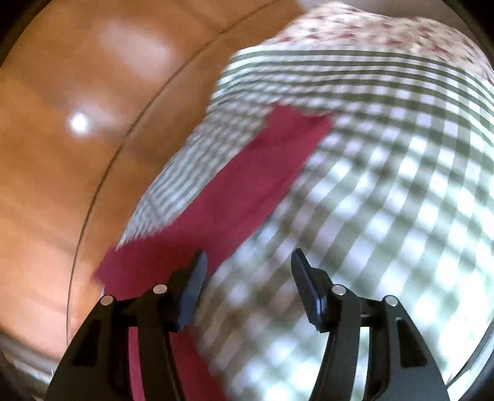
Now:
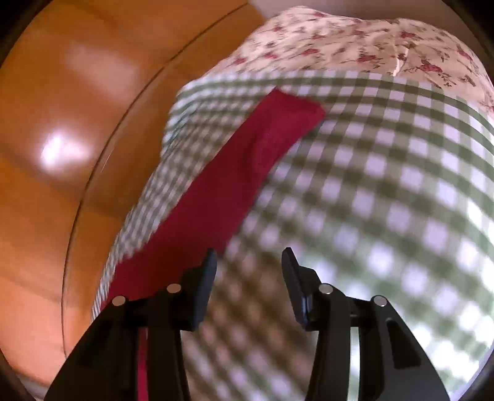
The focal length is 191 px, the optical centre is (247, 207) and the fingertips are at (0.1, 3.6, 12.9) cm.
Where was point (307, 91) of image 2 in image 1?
[349, 59]
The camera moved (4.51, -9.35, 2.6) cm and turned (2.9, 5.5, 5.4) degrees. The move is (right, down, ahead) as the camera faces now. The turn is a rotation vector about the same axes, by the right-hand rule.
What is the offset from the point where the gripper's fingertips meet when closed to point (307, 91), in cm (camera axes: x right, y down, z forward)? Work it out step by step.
Match in image 1: (349, 59)
Lens distortion: too large to triangulate
Estimated depth ≈ 20.3 cm
Right of the camera ≈ 7.8 cm
Down from the camera ≈ -14.9 cm
Offset = (right, down, depth) - fingertips = (7.8, -14.9, 20.3) - (0.1, 3.6, 12.9) = (7.7, -18.5, 7.4) cm
Would closing now pinch that exact spot? no
